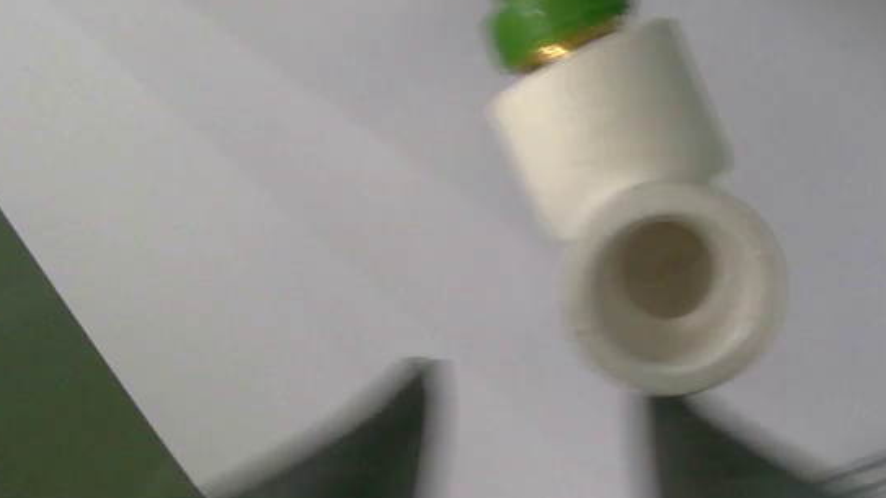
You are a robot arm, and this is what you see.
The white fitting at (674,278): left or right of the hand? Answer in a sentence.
It's right for the white fitting.
